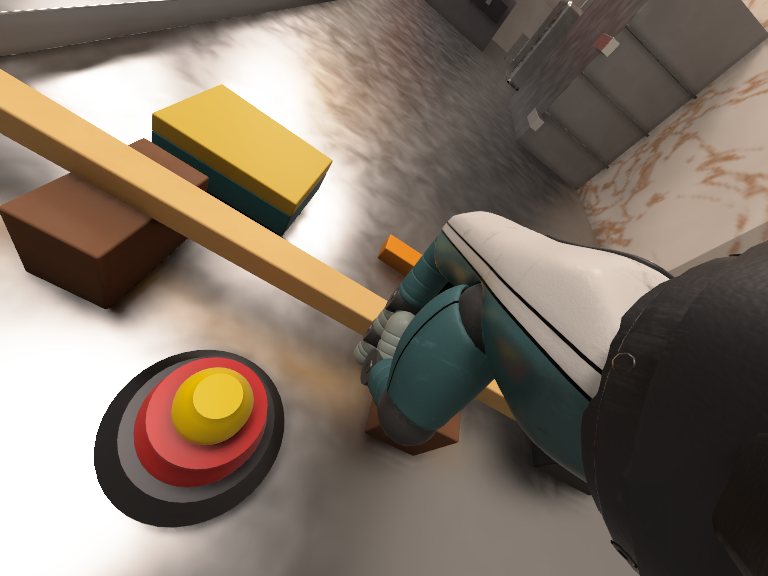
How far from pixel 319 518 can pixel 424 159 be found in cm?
68.8

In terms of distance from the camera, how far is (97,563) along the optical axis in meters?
0.185

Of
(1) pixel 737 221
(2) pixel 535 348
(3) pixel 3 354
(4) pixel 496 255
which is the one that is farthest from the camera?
(1) pixel 737 221

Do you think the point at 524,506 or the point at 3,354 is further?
the point at 524,506

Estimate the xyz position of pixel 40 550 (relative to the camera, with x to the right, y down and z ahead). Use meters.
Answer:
(-0.190, 0.145, 0.177)

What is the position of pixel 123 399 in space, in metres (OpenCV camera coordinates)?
(-0.176, 0.075, 0.216)

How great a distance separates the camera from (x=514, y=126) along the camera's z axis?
142.3 cm

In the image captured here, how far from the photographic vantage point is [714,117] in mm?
972

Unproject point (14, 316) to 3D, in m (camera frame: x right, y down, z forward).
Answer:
(-0.258, 0.020, 0.224)

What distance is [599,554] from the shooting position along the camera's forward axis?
0.379 meters

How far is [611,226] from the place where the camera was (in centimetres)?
109.9

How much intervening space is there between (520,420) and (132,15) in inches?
25.36

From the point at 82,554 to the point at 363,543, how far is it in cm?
18.2

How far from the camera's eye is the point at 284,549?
9.12 inches

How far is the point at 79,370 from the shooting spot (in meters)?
0.226

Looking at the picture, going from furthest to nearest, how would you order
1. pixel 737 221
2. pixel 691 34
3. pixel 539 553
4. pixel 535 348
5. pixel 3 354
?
pixel 691 34 → pixel 737 221 → pixel 539 553 → pixel 3 354 → pixel 535 348

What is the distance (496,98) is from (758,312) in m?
1.862

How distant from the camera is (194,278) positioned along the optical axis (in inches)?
11.99

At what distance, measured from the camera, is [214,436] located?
0.600 ft

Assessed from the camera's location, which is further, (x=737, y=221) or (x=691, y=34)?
(x=691, y=34)

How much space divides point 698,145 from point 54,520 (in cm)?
149.7

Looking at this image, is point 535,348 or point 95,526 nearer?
point 535,348

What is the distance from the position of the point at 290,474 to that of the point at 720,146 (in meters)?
1.331
